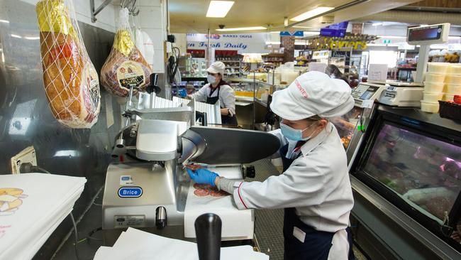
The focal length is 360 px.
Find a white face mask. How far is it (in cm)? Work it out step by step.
Location: (295, 132)
Endpoints: (280, 129), (313, 133)
Size in pixels = √((313 − 280)² + (133 − 129)²) = 33 px
True size ≈ 13.0 cm
Distance = focal length × true size / size in pixels = 360 × 13.0 / 33 = 141.8 cm
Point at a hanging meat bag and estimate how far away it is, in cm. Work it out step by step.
Location: (125, 62)
Endpoints: (124, 96), (125, 8)
Size in pixels = √((125 − 124)² + (96 − 8)²) = 88 px
True size ≈ 38.7 cm
Distance = focal length × true size / size in pixels = 360 × 38.7 / 88 = 158.3 cm
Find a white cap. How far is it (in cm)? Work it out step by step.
Location: (313, 97)
Endpoints: (270, 104), (350, 93)
Size in pixels = √((350 − 270)² + (104 − 93)²) = 81 px
True size ≈ 29.5 cm
Distance = focal length × true size / size in pixels = 360 × 29.5 / 81 = 131.1 cm
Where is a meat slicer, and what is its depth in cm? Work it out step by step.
Location: (164, 170)
Endpoints: (102, 207), (269, 133)
Size in pixels = √((269 − 102)² + (207 − 133)²) = 183 px
True size ≈ 56.6 cm
Distance = focal length × true size / size in pixels = 360 × 56.6 / 183 = 111.3 cm
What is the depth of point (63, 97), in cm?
97.7
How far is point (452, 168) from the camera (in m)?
1.924
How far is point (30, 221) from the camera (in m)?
0.734
